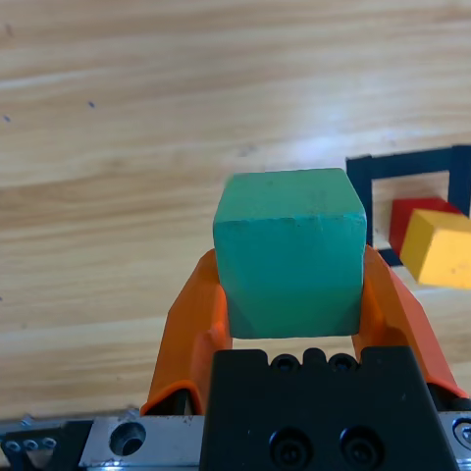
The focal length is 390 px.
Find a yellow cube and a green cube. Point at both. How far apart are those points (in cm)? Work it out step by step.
Yellow cube: pixel (444, 247), depth ≈ 24.9 cm
Green cube: pixel (289, 230), depth ≈ 10.1 cm
Offset across the image ≈ 11.1 cm
Depth offset = 24.9 - 10.1 = 14.8 cm
Distance = sqrt(offset across the image^2 + depth offset^2) = sqrt(11.1^2 + 14.8^2) = 18.5 cm
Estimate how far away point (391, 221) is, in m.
0.33
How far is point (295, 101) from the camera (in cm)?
28.8
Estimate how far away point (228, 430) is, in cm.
6.3
